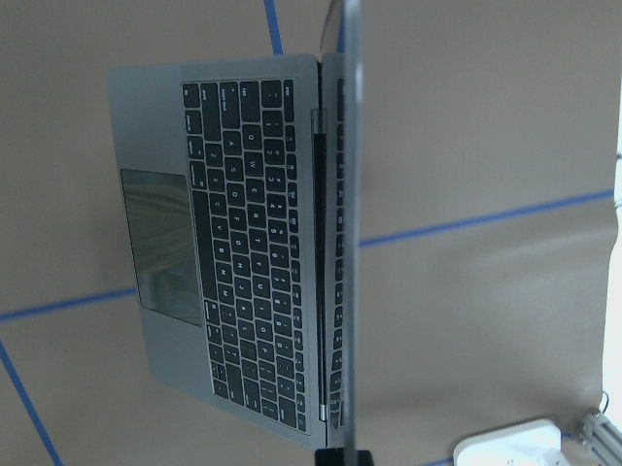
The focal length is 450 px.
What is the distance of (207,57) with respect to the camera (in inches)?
18.33

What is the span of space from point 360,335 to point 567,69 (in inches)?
15.88

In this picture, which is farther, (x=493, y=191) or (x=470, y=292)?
(x=470, y=292)

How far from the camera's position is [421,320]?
60.5 centimetres

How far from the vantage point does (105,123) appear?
477 mm

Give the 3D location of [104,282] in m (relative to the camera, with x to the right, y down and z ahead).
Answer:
(-0.246, 0.057, 0.538)

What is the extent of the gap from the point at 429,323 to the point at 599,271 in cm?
24.4

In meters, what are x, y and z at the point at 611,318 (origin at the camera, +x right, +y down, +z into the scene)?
(0.430, 0.120, 0.642)

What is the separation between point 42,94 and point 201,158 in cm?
28.4

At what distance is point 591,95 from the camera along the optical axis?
524 mm

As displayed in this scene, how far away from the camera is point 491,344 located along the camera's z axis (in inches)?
24.89

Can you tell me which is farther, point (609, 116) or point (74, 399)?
point (74, 399)

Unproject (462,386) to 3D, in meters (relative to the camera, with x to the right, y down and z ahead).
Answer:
(0.219, 0.220, 0.652)

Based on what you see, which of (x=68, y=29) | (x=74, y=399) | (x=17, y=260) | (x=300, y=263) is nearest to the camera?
(x=300, y=263)

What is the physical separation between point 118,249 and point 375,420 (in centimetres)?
42.7

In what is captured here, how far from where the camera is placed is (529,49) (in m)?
0.50

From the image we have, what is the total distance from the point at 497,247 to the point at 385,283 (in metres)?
0.15

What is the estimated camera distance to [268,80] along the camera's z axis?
0.825ft

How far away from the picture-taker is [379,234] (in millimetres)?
554

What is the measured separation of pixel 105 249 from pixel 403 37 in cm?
40.9

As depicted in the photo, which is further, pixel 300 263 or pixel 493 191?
pixel 493 191

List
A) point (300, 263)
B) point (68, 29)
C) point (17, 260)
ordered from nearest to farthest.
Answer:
point (300, 263), point (68, 29), point (17, 260)

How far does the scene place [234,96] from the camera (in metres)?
0.27
